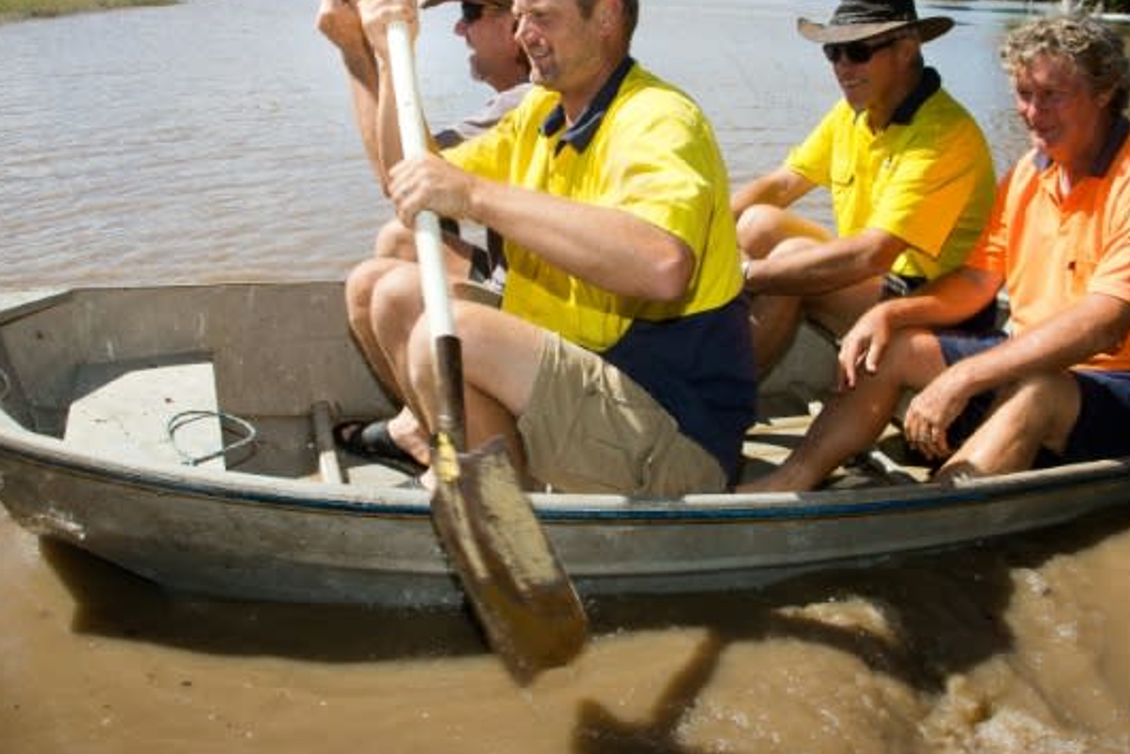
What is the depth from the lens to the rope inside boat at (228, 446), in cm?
411.7
